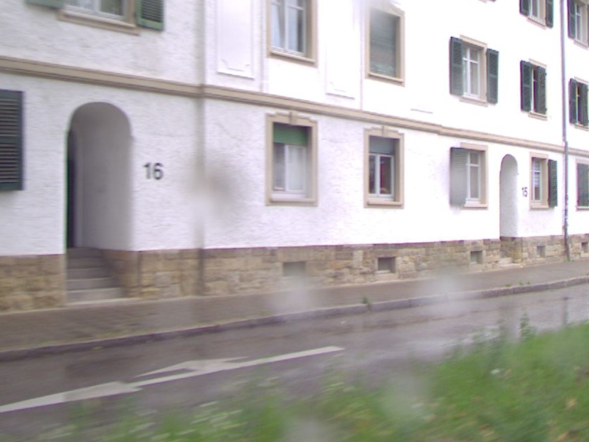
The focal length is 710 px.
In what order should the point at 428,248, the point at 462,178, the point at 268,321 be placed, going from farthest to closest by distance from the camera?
1. the point at 462,178
2. the point at 428,248
3. the point at 268,321

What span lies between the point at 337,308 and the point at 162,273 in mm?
3246

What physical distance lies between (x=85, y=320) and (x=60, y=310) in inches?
44.2

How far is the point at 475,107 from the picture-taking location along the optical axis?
20.2 metres

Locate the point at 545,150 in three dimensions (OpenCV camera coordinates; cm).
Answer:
(830, -225, 2344)

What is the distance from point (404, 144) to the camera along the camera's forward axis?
17.6 metres

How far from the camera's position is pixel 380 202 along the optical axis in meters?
16.9

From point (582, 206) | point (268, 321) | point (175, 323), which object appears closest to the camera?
point (175, 323)

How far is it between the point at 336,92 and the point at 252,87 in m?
2.47

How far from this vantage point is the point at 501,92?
2129 cm

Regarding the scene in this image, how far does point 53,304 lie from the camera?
1149 centimetres

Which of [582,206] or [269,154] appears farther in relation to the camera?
[582,206]

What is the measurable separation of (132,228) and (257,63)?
4203mm

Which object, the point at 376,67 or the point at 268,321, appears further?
the point at 376,67

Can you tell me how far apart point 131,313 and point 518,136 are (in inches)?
590

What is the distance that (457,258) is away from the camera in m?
19.5

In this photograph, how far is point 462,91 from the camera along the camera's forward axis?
19707 millimetres

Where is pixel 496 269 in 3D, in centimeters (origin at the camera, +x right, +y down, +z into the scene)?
(573, 132, 2016)

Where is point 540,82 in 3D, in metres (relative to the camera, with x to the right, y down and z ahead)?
(8.22, -4.42, 23.55)

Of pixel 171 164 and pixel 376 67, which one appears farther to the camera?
pixel 376 67

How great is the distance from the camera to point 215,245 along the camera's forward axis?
13.5 meters

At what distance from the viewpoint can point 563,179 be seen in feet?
81.4

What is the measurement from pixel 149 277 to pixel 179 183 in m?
1.80
